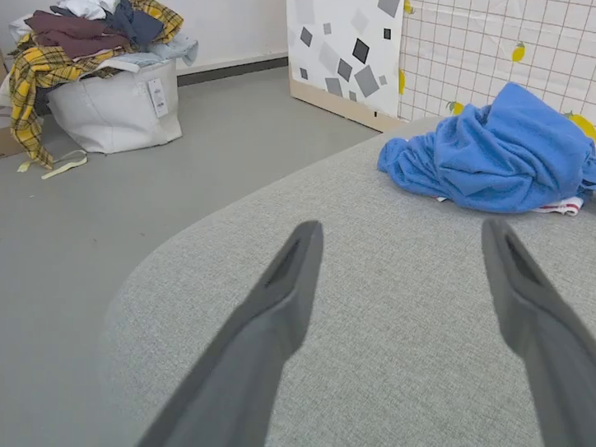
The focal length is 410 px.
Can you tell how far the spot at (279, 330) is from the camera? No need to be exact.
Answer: The camera is 8 cm from the spot at (279, 330).
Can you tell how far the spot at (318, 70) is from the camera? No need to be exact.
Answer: The camera is 147 cm from the spot at (318, 70).
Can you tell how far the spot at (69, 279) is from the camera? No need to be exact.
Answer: The camera is 92 cm from the spot at (69, 279).
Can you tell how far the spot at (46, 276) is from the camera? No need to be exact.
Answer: The camera is 94 cm from the spot at (46, 276).
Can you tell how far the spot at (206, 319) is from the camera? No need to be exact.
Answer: The camera is 29 cm from the spot at (206, 319).
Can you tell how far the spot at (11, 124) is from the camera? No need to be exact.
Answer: The camera is 121 cm from the spot at (11, 124).
